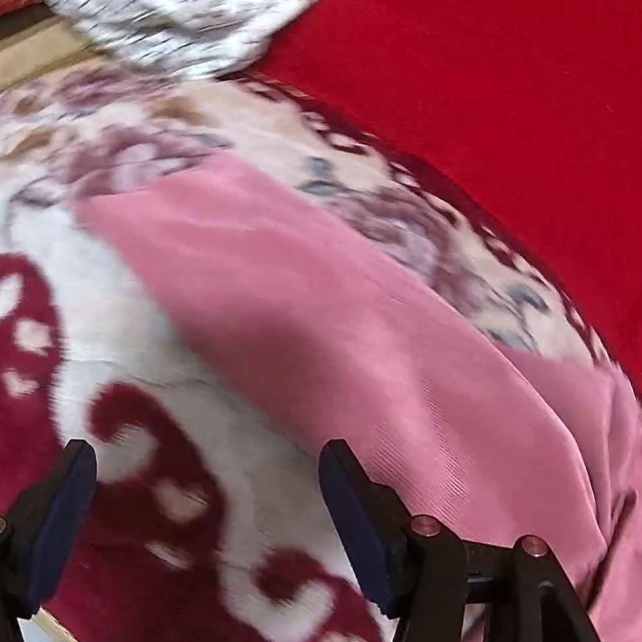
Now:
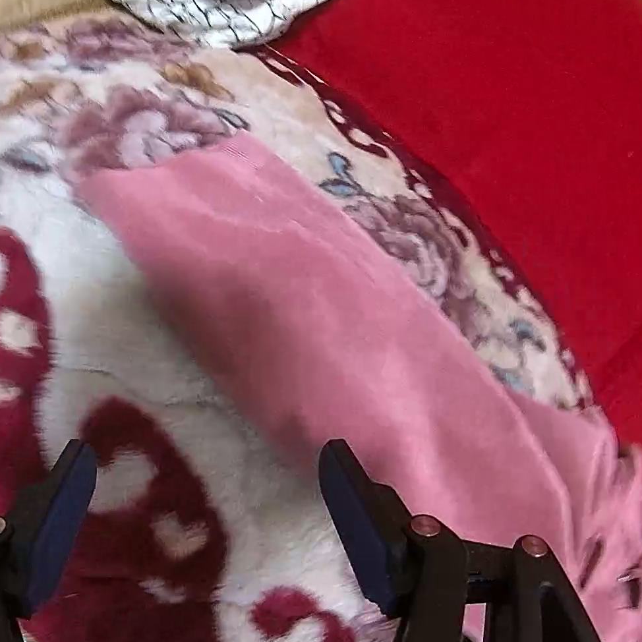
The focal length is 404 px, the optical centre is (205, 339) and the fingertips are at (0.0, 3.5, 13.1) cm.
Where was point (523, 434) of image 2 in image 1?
[529, 396]
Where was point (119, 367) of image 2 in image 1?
[121, 357]
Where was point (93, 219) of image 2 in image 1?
[93, 238]
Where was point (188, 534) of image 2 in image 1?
[190, 500]
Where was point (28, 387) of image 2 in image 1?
[43, 379]
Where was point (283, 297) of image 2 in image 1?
[264, 285]
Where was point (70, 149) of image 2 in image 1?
[71, 184]
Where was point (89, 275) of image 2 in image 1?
[92, 283]
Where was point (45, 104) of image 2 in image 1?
[45, 149]
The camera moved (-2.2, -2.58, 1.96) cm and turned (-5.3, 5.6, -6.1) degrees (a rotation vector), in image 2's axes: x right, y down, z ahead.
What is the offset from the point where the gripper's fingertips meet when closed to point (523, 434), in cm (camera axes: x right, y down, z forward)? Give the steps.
In image 1: (529, 396)
Lens distortion: too large to triangulate
Estimated depth ≈ 15.4 cm
Right of the camera ≈ 16.2 cm
Down from the camera ≈ 4.8 cm
From the fingertips = (right, down, depth) - fingertips = (16.2, 4.8, 15.4) - (0.0, 3.5, 13.1) = (16.2, 1.3, 2.3) cm
Would closing now pinch that exact spot? no
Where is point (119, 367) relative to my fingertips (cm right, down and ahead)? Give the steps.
In image 1: (121, 357)
Lens distortion: small
Without the rotation = (121, 357) rotated by (5.3, -5.6, 6.1) degrees = (79, 308)
Disparity in y = 308 - 367 = -59 px
Pixels from centre = 308 - 339 = -31 px
Depth = (focal length * move down - pixels from centre * move ahead) / disparity = (404 * (-2.58) - (-31) * 1.96) / (-59) = (-1042.32 - (-60.76)) / (-59) = -981.56 / (-59) = 16.6 cm
Right of the camera = (x - centre x) * depth / focal length = (119 - 205) * 16.6 / 404 = -3.5 cm
Down from the camera = (y - centre y) * depth / focal length = (367 - 339) * 16.6 / 404 = 1.2 cm
From the fingertips = (right, down, depth) - fingertips = (-3.5, 1.2, 16.6) - (0.0, 3.5, 13.1) = (-3.5, -2.3, 3.5) cm
Would closing now pinch that exact spot? no
